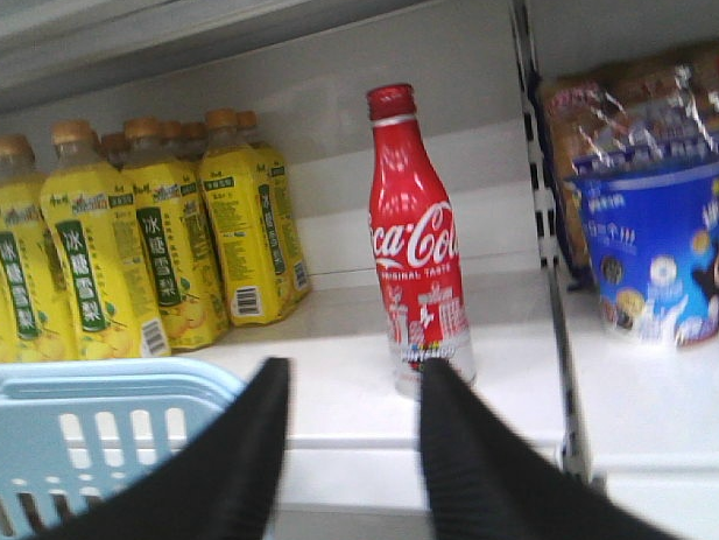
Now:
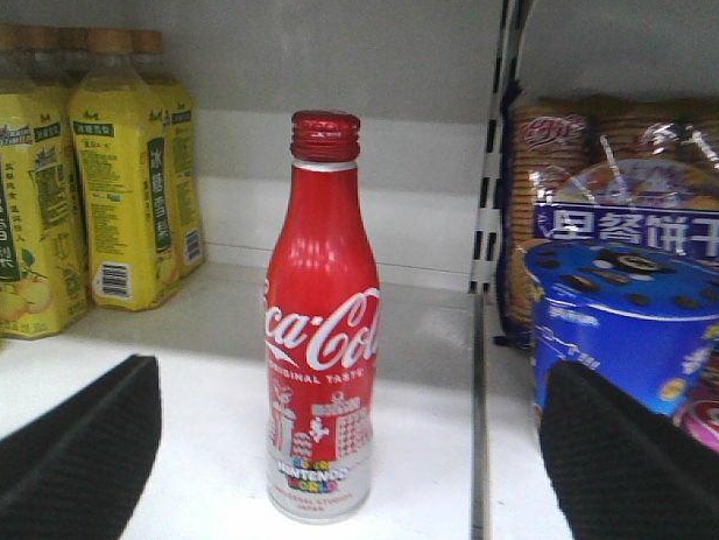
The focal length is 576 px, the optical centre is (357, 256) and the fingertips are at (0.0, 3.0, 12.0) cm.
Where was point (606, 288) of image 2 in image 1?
[626, 172]
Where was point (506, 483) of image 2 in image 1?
[586, 358]
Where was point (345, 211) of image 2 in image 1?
[414, 148]
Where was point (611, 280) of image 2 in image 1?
[630, 169]
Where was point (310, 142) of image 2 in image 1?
[381, 105]
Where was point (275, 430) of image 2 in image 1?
[394, 329]
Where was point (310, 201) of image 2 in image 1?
[388, 146]
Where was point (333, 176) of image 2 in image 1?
[401, 126]
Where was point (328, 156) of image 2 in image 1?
[395, 111]
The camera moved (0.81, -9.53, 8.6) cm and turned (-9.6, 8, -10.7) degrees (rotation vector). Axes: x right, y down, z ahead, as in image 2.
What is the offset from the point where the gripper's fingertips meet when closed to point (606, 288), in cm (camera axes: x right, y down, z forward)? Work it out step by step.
In image 1: (626, 172)
Lens distortion: small
Without the rotation = (626, 172) rotated by (9.6, -8, 10.7) degrees = (560, 122)
Disparity in y = 122 - 288 = -166 px
Pixels from centre = 122 - 256 = -134 px
Depth = (focal length × move down - pixels from centre × move ahead) / disparity = (576 × (-9.53) - (-134) × 8.6) / (-166) = (-5489.28 - (-1152.4)) / (-166) = -4336.88 / (-166) = 26.1 cm
Right of the camera = (x - centre x) × depth / focal length = (606 - 357) × 26.1 / 576 = 11.3 cm
Down from the camera = (y - centre y) × depth / focal length = (288 - 256) × 26.1 / 576 = 1.5 cm
From the fingertips = (right, down, depth) - fingertips = (11.3, 1.5, 26.1) - (0.0, 3.0, 12.0) = (11.3, -1.5, 14.1) cm
Between the fingers? no
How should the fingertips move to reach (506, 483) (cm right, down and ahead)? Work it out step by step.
In image 1: (586, 358)
Lens distortion: small
Without the rotation = (586, 358) rotated by (9.6, -8, 10.7) degrees = (481, 290)
Disparity in y = 290 - 483 = -193 px
Pixels from centre = 290 - 256 = 34 px
Depth = (focal length × move down - pixels from centre × move ahead) / disparity = (576 × (-9.53) - 34 × 8.6) / (-193) = (-5489.28 - 292.4) / (-193) = -5781.68 / (-193) = 30.0 cm
Right of the camera ≈ 7.6 cm
Down from the camera ≈ 11.6 cm
From the fingertips = (right, down, depth) - fingertips = (7.6, 11.6, 30.0) - (0.0, 3.0, 12.0) = (7.6, 8.6, 18.0) cm
Between the fingers? no
